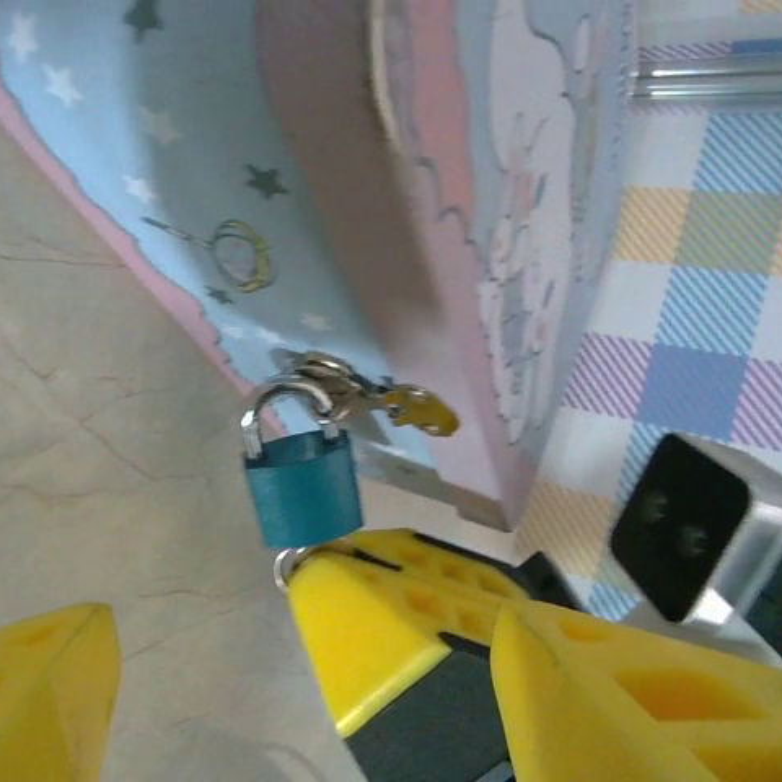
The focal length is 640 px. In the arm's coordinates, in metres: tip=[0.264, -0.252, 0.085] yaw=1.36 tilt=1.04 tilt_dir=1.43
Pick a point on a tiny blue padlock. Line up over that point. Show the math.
Tiny blue padlock: at (302, 481)
Going straight down, the gripper lands at: (1, 508)
Gap right in the image ≈ 0.043 m
Gap up in the image ≈ -0.003 m
Image right, in the arm's axes = (cos(yaw), sin(yaw)) = (cos(1.36), sin(1.36)) = (0.209, 0.978)
Image up, in the arm's axes = (-sin(yaw), cos(yaw)) = (-0.978, 0.209)
Move = gap right × image right + gap up × image up = 0.043 × (0.209, 0.978) + (-0.003) × (-0.978, 0.209) = (0.012, 0.041) m
Goal = tip + move = (0.264, -0.252) + (0.012, 0.041) = (0.276, -0.211) m
Distance to move = √(0.012² + 0.041²) = 0.043 m
Lined up to begin with (within 0.02 m)? 0.043 ≥ 0.02, so no
